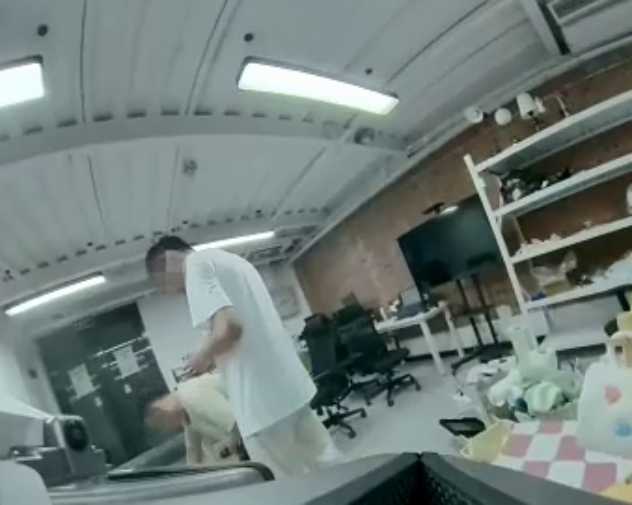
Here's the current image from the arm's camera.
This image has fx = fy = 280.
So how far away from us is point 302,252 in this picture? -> 588.4 cm
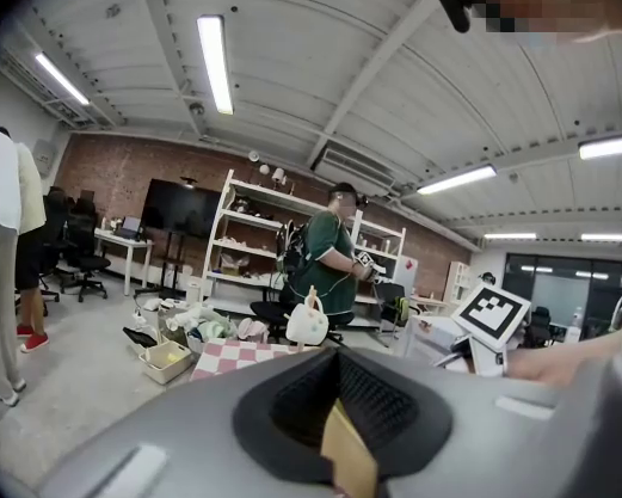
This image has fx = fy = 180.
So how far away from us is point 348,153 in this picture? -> 255.0 cm
